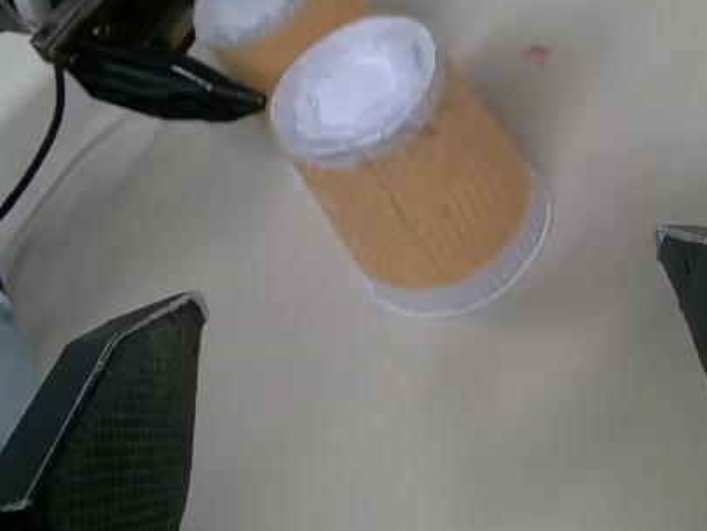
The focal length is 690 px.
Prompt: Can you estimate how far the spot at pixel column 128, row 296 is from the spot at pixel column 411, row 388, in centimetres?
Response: ~14.3 centimetres

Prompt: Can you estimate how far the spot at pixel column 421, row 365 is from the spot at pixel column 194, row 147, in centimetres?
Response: ~17.0 centimetres

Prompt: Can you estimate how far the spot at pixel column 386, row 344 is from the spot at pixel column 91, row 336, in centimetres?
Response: ~16.4 centimetres

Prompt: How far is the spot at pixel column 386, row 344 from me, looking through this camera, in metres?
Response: ~0.237 metres

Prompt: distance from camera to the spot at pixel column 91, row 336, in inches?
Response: ~3.1 inches

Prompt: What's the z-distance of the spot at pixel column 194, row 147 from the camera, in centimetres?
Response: ~33.3 centimetres

